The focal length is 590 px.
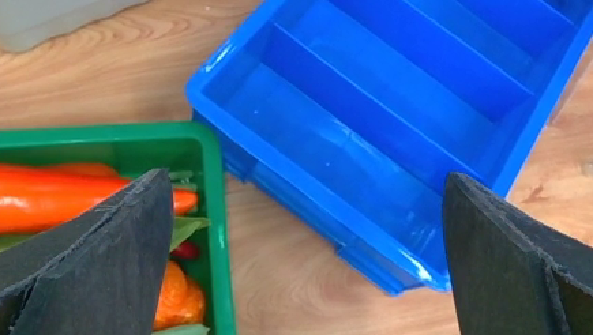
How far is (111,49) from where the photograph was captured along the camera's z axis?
1.426 ft

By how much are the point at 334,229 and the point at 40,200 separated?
0.573 feet

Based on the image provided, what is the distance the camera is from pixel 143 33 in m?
0.443

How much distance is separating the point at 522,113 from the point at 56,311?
0.393m

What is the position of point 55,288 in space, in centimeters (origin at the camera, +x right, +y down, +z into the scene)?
(-3.2, 1.6, 8.1)

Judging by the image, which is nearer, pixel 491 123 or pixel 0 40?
pixel 0 40

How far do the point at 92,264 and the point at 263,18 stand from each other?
0.299 m

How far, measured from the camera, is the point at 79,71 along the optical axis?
0.425m

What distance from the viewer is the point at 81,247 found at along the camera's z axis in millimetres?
94

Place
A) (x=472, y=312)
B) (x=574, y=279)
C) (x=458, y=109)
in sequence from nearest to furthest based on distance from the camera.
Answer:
(x=574, y=279) → (x=472, y=312) → (x=458, y=109)

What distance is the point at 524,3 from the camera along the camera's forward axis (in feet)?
1.509

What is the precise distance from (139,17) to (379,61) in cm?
19.2

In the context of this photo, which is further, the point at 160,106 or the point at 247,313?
the point at 160,106

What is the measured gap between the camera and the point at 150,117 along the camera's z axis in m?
0.426

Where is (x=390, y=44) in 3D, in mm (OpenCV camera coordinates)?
(77, -102, 475)

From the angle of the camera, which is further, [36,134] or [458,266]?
[36,134]

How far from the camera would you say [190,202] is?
13.72 inches

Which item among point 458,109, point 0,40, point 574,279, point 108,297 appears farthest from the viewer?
point 458,109

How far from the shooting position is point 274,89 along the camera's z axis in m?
0.444

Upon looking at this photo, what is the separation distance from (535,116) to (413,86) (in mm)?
107

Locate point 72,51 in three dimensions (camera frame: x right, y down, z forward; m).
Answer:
(-0.164, -0.086, 0.428)

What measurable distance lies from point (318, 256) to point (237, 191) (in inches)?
2.88

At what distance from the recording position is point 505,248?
0.103m
